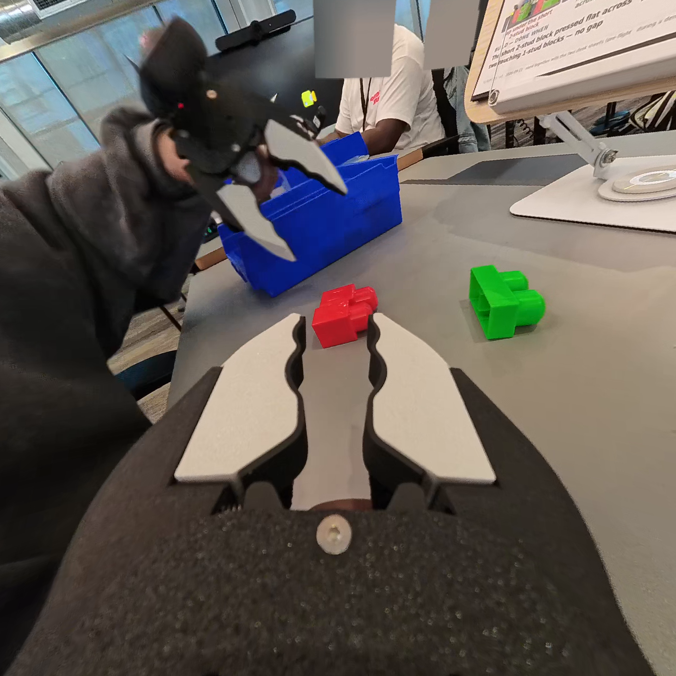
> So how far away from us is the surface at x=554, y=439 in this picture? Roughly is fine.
16 centimeters
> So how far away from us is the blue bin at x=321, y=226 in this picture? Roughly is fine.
42 centimeters
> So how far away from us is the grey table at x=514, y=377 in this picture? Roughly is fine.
19 centimeters
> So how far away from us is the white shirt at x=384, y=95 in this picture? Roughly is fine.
110 centimeters
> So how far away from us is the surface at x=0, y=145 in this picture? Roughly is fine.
343 centimeters
